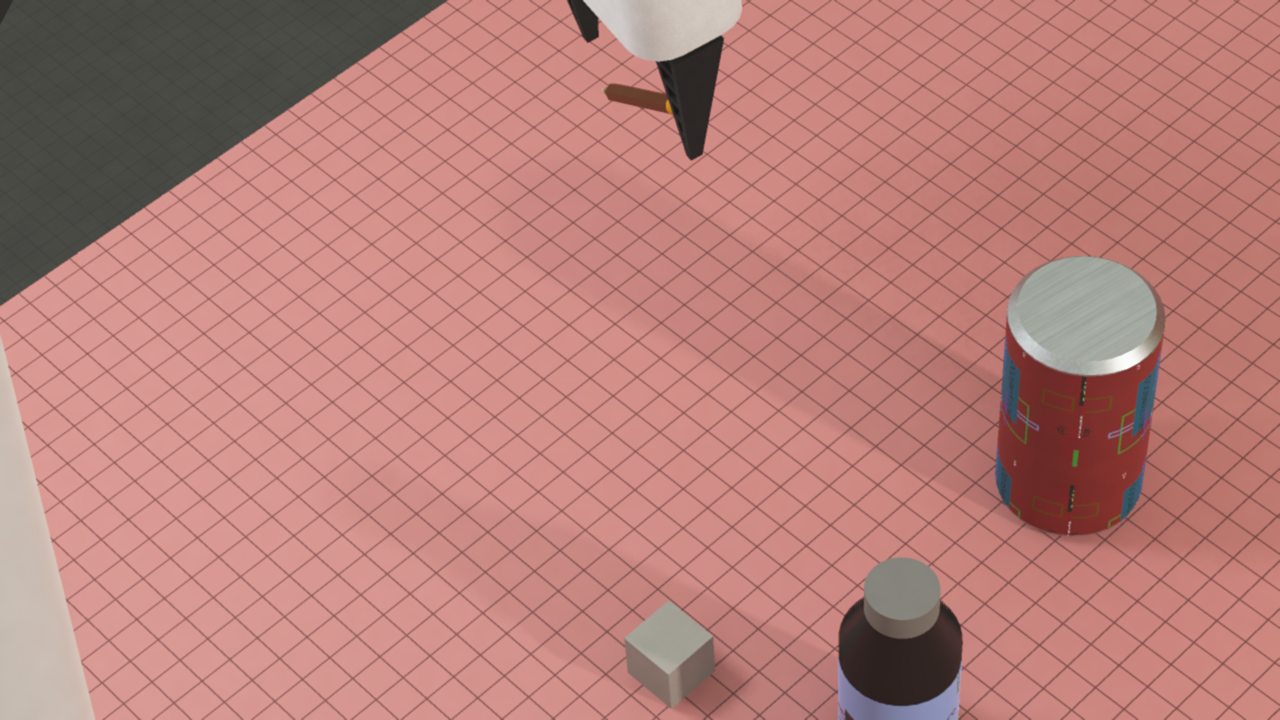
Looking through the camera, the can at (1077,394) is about 3.8 feet away.
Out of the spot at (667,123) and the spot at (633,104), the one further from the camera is the spot at (667,123).
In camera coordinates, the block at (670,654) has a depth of 3.9 feet.
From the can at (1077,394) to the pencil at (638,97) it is 0.8 feet.
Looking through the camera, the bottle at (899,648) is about 3.6 feet away.
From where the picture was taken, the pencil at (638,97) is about 4.0 feet away.
